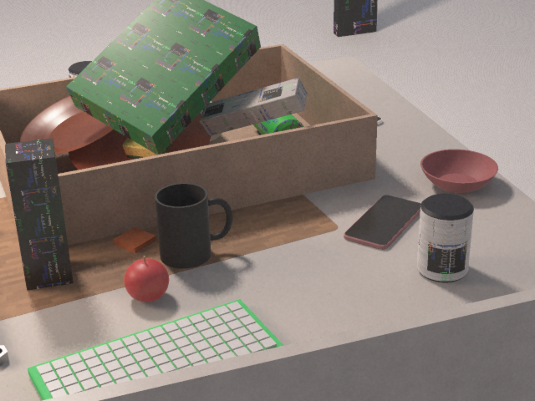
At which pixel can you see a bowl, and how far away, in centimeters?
(459, 170), 167.6 centimeters

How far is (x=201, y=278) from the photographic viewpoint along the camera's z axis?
1.404 m

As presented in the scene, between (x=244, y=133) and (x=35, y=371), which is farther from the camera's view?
(x=244, y=133)

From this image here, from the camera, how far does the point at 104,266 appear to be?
4.723ft

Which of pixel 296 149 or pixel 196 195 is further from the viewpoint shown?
pixel 296 149

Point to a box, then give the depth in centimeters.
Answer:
[254,107], 160.6 centimeters

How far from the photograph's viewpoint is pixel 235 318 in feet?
4.216

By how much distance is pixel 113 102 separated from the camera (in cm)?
158.8

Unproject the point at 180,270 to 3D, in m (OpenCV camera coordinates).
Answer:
(-0.129, 0.103, 1.425)

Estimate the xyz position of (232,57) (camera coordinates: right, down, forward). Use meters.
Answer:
(-0.059, -0.242, 1.625)

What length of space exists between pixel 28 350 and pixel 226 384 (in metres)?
0.369

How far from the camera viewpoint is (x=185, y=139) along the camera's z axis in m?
1.690

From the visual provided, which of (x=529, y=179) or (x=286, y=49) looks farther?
(x=529, y=179)

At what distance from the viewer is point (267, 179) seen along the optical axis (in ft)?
5.200

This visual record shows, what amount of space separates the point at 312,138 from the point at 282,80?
1.320 ft

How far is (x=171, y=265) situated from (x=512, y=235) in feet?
1.734

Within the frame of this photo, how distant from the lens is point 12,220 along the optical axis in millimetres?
1567

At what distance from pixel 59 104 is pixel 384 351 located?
3.079 ft

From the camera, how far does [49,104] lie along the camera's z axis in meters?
1.797
